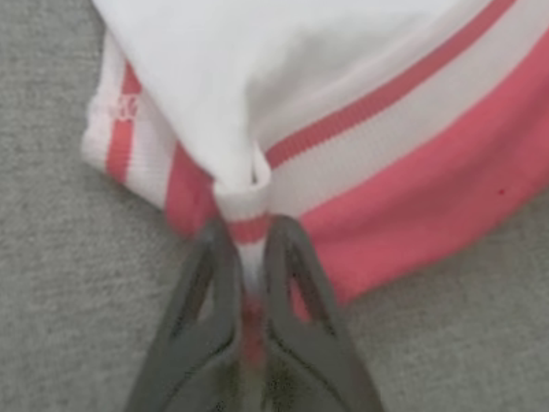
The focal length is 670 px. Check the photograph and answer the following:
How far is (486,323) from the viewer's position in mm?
131

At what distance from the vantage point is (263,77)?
0.107 meters

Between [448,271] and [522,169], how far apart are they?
0.024 m

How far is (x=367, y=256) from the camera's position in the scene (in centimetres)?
11.5

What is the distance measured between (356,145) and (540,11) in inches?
2.05

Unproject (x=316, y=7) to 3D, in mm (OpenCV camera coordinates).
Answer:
(7, -35, 117)

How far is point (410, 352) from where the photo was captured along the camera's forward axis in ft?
0.402

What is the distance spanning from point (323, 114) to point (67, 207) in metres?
0.045

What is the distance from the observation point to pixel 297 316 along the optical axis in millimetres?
90

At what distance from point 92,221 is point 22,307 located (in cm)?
1.7

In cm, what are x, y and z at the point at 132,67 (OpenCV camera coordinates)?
(-2.4, -2.4, 11.3)

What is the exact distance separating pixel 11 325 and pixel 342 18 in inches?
2.89

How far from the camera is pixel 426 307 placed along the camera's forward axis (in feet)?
0.417

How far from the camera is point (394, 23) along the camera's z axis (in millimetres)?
120

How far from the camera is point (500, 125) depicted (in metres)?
0.122

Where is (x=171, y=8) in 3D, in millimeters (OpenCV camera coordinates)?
(-18, -35, 118)

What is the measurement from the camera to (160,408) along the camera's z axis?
71 mm
